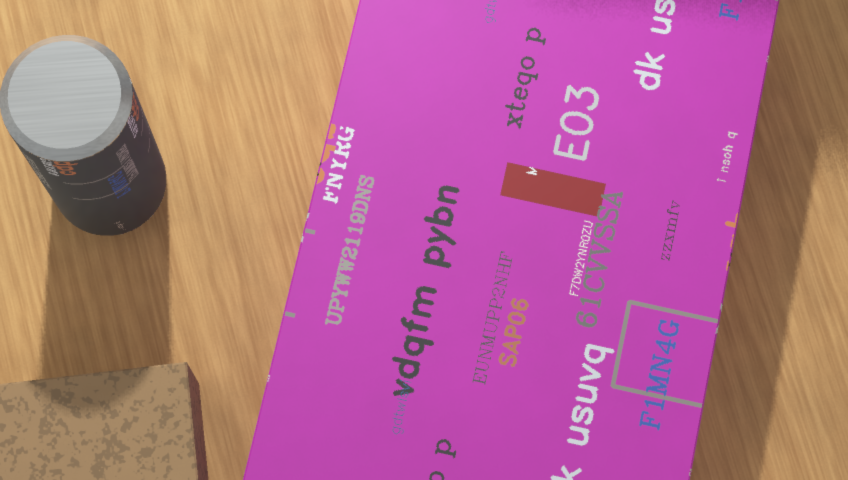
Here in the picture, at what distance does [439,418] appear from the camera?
0.807m

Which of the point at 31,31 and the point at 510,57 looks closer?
the point at 510,57

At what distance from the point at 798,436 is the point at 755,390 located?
0.093 ft

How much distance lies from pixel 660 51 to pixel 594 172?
6.4cm

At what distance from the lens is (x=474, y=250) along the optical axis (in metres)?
0.824

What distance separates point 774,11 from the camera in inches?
33.60

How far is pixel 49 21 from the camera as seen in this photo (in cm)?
90.3

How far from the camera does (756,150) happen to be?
89.7cm

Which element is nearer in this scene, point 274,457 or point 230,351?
point 274,457

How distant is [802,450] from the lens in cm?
86.4

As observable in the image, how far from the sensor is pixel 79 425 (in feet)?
2.624

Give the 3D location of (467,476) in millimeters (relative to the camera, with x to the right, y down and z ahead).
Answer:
(18, 100, 801)

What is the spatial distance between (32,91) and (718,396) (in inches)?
13.32

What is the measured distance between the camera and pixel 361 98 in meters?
0.839

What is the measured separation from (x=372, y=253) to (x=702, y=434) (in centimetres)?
17.6

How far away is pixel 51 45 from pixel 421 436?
224mm

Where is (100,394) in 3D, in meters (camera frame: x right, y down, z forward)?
(-0.137, 0.065, 0.803)

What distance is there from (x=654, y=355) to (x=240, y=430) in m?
0.191

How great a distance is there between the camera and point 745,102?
843 mm

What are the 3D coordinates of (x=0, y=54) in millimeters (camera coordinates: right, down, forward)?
(-201, -88, 899)

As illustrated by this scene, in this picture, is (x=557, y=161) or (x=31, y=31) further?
(x=31, y=31)
